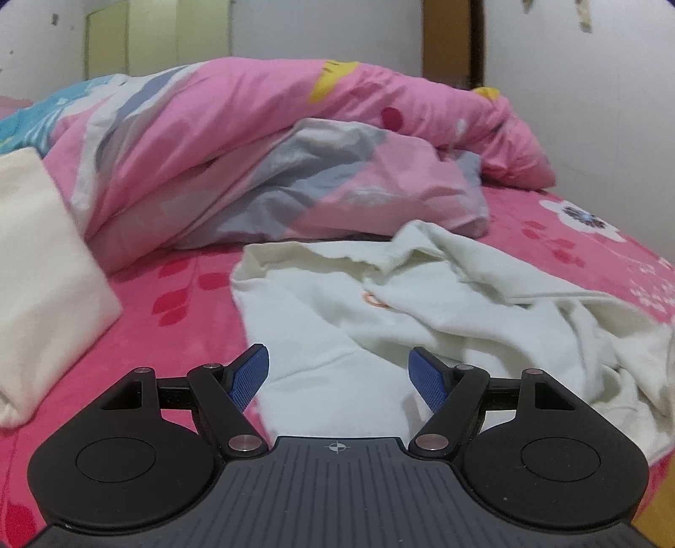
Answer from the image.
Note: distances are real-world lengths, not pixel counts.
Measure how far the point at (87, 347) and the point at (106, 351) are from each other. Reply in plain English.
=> Looks like 27mm.
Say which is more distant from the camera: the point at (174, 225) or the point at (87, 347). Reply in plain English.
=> The point at (174, 225) is more distant.
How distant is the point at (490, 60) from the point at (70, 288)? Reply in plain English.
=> Close to 2358mm.
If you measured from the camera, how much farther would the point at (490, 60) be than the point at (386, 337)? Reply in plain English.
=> That's about 1323mm.
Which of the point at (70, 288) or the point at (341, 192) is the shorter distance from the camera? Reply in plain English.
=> That would be the point at (70, 288).
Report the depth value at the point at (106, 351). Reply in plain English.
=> Roughly 250mm from the viewpoint.
